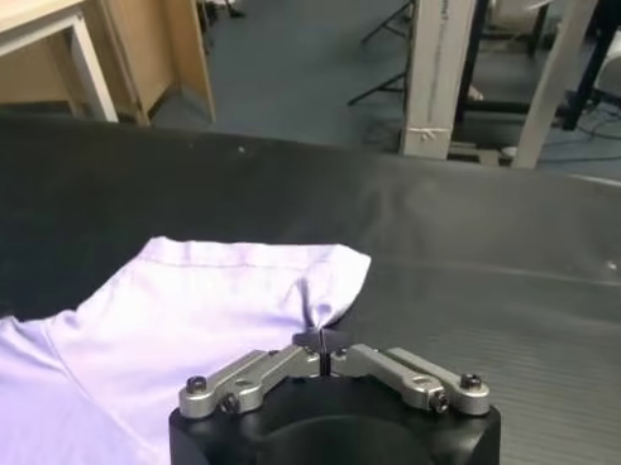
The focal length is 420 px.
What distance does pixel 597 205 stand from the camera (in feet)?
0.99

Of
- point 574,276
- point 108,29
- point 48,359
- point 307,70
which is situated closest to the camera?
point 48,359

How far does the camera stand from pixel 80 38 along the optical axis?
0.99 m

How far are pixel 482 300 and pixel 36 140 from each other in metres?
0.42

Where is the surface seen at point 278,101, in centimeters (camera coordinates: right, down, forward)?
(-17.5, -71.8, 229.8)

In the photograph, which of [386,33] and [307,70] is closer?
[307,70]

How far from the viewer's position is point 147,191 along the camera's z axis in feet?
1.09

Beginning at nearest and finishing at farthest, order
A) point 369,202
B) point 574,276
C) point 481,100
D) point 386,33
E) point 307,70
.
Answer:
point 574,276
point 369,202
point 481,100
point 307,70
point 386,33

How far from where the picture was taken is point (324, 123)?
2095 mm

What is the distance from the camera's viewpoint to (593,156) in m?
1.79

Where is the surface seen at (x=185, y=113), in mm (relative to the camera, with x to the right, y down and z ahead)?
(-651, -619, 2151)

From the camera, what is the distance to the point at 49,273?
269 millimetres

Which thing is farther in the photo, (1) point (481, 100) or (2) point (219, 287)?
(1) point (481, 100)

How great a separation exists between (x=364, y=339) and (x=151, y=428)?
11.6 centimetres

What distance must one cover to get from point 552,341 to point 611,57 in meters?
2.45

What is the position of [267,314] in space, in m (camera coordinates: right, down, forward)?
(-0.026, 0.050, 0.254)

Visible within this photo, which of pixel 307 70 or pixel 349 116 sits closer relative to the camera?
pixel 349 116

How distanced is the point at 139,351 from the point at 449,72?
37.40 inches

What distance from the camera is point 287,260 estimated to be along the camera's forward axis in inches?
10.53

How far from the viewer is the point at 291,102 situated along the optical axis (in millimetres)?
2280

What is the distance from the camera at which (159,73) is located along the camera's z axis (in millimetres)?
2099

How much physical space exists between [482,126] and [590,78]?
46.2cm

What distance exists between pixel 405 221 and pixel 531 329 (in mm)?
106
